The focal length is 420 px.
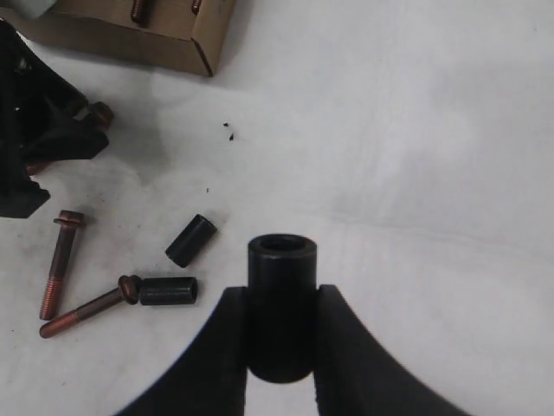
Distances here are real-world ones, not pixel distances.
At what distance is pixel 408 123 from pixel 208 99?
0.146 meters

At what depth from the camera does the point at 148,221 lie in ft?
0.988

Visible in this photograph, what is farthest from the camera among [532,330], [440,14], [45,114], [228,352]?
[440,14]

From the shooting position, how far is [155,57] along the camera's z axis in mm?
307

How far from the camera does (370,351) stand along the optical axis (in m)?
0.083

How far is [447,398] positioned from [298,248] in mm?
217

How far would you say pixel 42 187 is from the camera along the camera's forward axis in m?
0.310

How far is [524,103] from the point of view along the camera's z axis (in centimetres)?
29.8

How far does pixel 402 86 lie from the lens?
30.6 cm

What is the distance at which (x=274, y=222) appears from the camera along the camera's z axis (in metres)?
0.295

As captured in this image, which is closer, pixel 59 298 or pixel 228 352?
pixel 228 352

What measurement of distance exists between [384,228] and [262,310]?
0.660ft

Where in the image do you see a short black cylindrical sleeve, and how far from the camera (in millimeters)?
(282,338), 103 millimeters

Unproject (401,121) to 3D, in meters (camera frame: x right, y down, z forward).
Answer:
(0.086, -0.048, 0.302)

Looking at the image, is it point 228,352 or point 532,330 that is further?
point 532,330

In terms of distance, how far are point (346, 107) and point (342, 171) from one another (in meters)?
0.047

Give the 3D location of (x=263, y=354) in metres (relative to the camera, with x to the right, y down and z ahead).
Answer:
(-0.004, 0.040, 0.104)

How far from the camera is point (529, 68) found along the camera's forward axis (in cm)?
30.2
